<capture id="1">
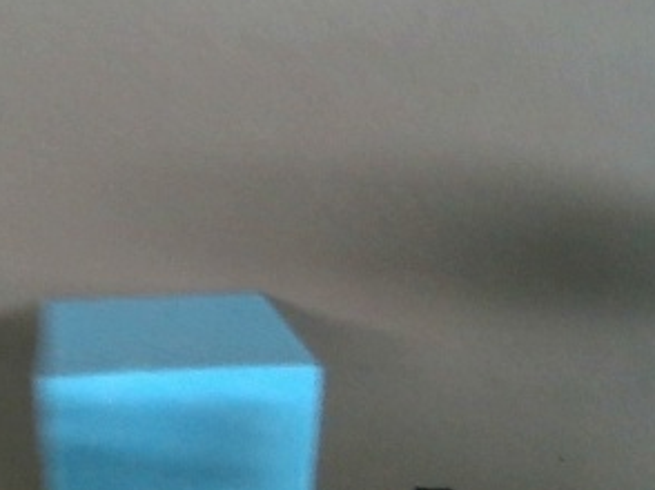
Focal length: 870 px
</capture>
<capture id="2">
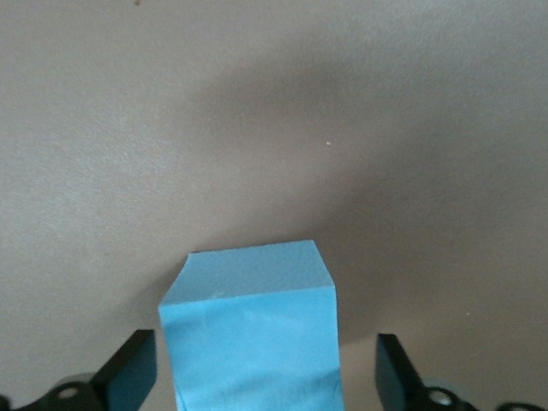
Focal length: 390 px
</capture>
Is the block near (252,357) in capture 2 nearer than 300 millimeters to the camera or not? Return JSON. {"estimate": true}
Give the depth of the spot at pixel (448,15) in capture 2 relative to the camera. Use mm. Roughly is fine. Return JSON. {"estimate_mm": 169}
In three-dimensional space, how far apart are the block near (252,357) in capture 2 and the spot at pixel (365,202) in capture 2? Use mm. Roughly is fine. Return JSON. {"estimate_mm": 90}
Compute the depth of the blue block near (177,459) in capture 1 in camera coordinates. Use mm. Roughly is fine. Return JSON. {"estimate_mm": 182}
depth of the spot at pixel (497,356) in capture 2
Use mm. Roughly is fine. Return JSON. {"estimate_mm": 199}
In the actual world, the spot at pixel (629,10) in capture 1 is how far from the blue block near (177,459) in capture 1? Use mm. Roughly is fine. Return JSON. {"estimate_mm": 180}
